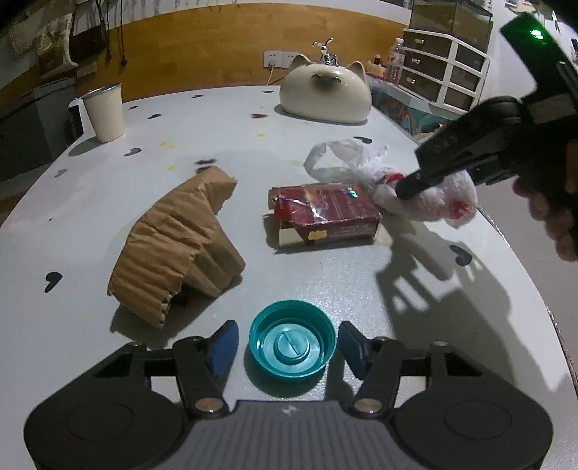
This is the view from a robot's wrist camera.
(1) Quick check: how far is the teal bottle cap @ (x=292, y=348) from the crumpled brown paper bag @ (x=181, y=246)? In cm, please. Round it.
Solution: The distance is about 9 centimeters.
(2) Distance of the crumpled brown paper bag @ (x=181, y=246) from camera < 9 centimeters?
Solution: No.
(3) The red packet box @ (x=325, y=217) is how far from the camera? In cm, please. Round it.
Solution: I'd estimate 22 centimeters.
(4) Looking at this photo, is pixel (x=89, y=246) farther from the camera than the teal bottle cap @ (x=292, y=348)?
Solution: Yes.
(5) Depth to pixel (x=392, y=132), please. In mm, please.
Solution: 442 millimeters from the camera.
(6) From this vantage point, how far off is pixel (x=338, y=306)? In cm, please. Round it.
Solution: 19 centimeters.
